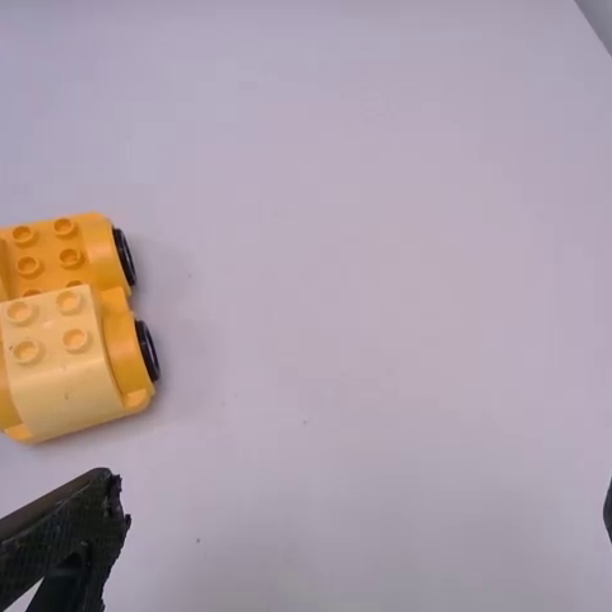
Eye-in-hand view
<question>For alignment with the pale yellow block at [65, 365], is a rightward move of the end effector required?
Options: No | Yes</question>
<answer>No</answer>
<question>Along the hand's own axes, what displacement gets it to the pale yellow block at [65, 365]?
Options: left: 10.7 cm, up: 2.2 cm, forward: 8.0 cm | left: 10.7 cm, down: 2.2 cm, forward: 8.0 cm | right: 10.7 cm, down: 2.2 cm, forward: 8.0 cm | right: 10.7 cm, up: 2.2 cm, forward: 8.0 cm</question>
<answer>left: 10.7 cm, down: 2.2 cm, forward: 8.0 cm</answer>
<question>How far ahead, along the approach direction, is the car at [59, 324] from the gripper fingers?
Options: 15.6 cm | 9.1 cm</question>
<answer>9.1 cm</answer>
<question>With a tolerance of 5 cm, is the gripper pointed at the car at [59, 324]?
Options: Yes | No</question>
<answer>No</answer>
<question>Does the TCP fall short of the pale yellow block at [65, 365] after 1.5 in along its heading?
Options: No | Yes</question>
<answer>Yes</answer>
